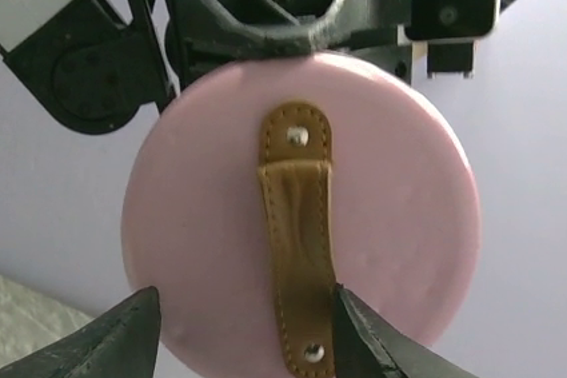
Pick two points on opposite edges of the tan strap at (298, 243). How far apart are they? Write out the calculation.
Actual size ≈ 1.6 cm
Endpoints: (270, 244), (330, 242)
Size in pixels = √((330 − 270)² + (244 − 242)²) = 60 px
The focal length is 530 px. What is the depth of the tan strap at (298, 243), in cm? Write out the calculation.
Distance from the camera = focal length × actual size ÷ size in pixels = 530 × 1.6 ÷ 60 = 14.1 cm
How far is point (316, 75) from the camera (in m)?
0.141
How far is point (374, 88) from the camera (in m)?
0.141
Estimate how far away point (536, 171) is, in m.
0.794
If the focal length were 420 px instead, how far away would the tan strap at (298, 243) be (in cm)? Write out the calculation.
Distance from the camera = focal length × actual size ÷ size in pixels = 420 × 1.6 ÷ 60 = 11.2 cm
